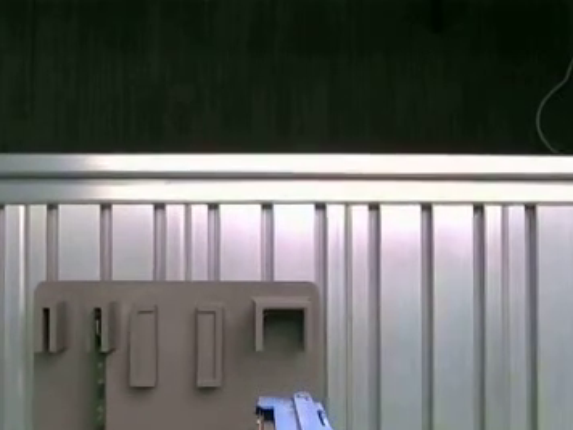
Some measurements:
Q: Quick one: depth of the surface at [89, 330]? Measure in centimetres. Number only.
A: 44.8
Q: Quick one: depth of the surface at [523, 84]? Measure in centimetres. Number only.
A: 136.3
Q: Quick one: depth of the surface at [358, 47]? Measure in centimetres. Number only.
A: 135.3
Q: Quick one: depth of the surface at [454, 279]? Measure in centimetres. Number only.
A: 47.9
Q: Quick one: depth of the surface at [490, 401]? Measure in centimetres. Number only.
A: 47.0
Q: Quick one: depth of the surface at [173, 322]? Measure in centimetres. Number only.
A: 45.2
